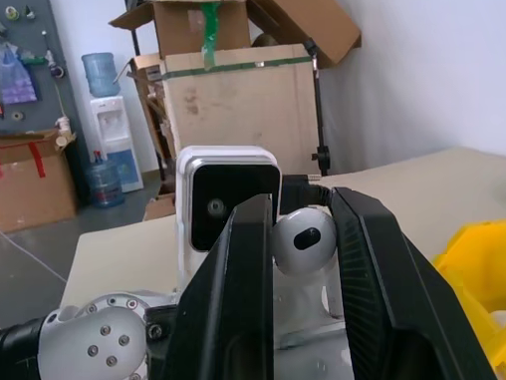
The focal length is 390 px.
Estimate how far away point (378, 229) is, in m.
0.075
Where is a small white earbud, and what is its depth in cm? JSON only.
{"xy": [304, 236], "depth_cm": 9.2}
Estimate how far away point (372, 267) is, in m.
0.067
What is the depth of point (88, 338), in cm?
21.3
